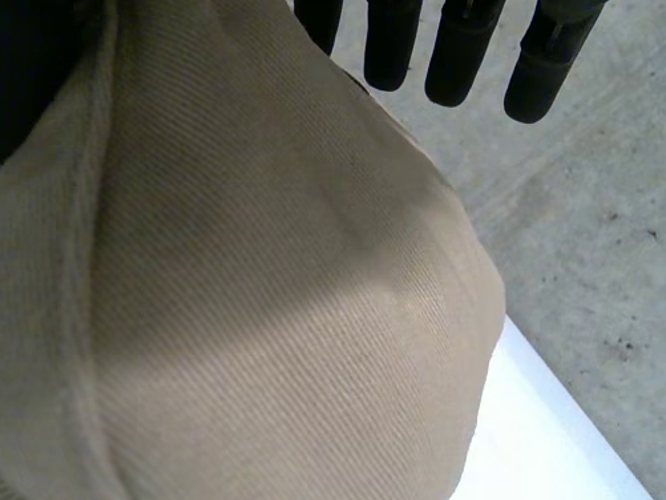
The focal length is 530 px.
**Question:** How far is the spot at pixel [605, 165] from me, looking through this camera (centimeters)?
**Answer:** 57.9 centimeters.

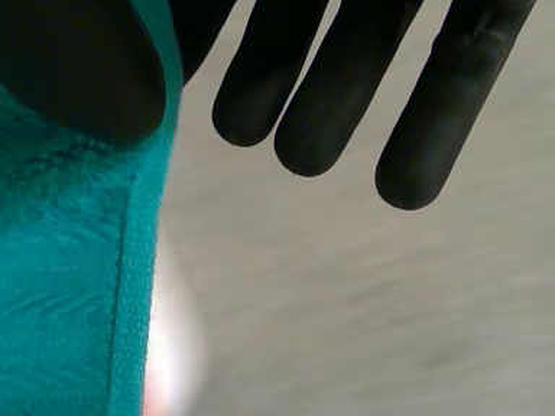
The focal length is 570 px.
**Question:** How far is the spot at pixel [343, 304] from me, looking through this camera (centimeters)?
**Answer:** 50.5 centimeters.

